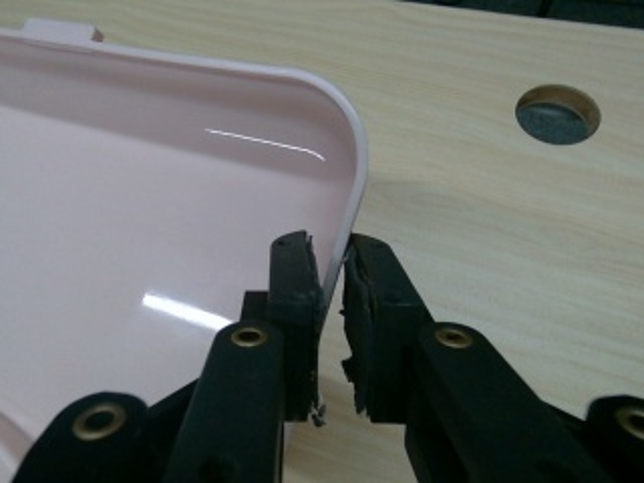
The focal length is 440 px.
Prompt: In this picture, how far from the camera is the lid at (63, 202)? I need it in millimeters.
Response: 185 millimeters

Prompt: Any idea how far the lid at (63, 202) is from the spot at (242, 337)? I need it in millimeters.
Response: 155 millimeters

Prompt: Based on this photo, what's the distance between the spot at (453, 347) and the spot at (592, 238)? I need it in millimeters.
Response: 229 millimeters

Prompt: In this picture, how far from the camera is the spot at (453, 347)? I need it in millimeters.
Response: 71 millimeters

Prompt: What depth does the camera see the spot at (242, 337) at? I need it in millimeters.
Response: 73 millimeters

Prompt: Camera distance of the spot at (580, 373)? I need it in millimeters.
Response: 230 millimeters

